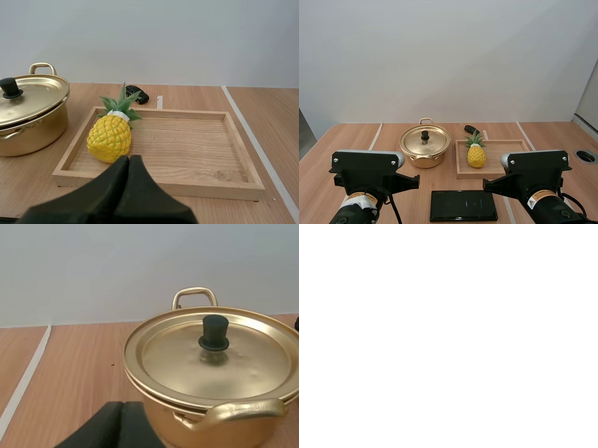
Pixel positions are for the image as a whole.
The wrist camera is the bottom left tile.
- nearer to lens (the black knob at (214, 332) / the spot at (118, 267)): black knob at (214, 332)
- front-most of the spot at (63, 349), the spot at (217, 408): spot at (217, 408)
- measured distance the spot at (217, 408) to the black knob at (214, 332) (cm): 8.5
